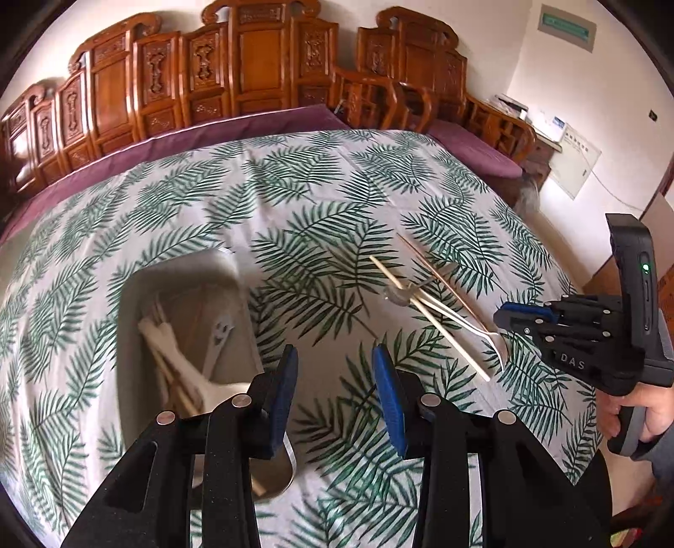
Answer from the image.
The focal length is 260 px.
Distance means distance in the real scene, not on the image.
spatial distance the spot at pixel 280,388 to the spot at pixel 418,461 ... 16.9cm.
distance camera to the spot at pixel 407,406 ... 7.9cm.
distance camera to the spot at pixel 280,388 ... 8.9cm.
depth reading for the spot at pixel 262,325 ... 23.9cm.
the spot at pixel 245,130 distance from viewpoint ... 77.4cm.
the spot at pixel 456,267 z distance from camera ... 31.6cm.
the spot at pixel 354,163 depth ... 44.6cm.
